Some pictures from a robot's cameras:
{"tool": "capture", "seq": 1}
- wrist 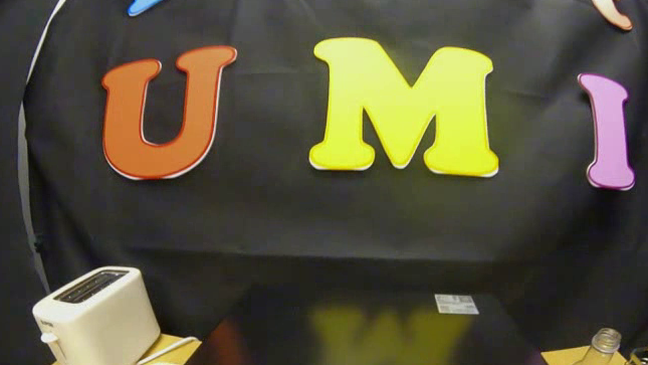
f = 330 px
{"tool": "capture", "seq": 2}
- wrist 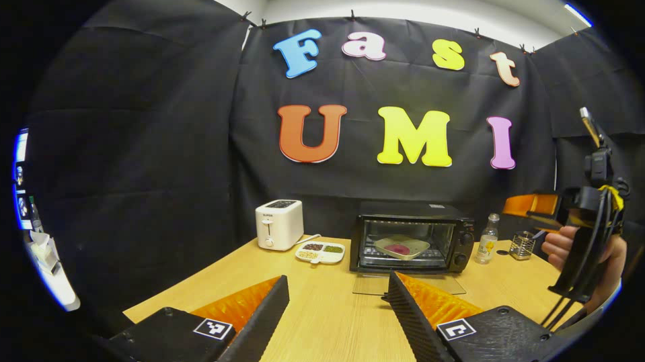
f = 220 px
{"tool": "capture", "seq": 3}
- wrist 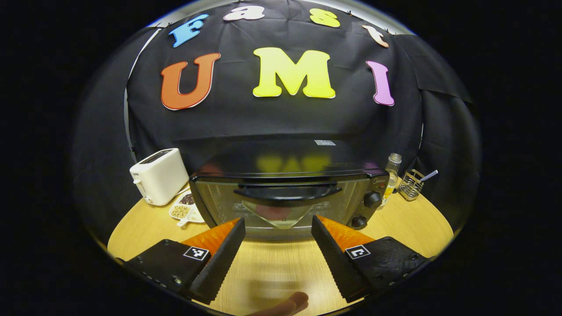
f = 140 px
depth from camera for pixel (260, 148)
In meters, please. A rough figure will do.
0.30 metres.
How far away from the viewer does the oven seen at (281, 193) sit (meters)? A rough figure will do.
0.17 metres.
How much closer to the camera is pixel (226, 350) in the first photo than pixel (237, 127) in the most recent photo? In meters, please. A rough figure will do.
0.28 metres.
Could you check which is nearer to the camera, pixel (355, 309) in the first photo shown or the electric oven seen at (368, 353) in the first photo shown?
The electric oven seen at (368, 353) in the first photo shown.
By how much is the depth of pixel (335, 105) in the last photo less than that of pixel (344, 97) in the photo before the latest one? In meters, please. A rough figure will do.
0.40 metres.
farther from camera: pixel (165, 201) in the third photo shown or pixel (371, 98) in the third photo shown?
Pixel (371, 98) in the third photo shown.
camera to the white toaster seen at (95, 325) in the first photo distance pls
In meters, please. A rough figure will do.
0.34 metres.
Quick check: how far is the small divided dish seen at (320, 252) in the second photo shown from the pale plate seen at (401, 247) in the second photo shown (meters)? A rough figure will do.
0.25 metres.
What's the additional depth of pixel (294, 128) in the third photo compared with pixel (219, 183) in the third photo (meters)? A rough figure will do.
0.34 metres.
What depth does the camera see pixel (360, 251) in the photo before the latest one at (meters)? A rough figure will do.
0.54 metres.
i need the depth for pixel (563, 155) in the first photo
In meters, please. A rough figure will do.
0.49 metres.
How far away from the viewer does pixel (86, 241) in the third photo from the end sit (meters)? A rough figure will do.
0.57 metres.
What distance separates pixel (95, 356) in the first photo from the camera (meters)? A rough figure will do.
0.31 metres.
